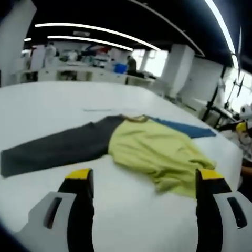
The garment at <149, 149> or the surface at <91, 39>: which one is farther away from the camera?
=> The surface at <91, 39>.
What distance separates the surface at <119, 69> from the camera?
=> Somewhere near 239 cm.
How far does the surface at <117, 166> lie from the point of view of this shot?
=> I'd say 24 cm.
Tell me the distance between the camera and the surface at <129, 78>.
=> Somewhere near 260 cm.
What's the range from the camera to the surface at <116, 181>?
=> It's about 20 cm away.
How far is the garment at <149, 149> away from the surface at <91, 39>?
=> It comes to 652 cm.
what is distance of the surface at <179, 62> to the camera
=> The depth is 329 cm.
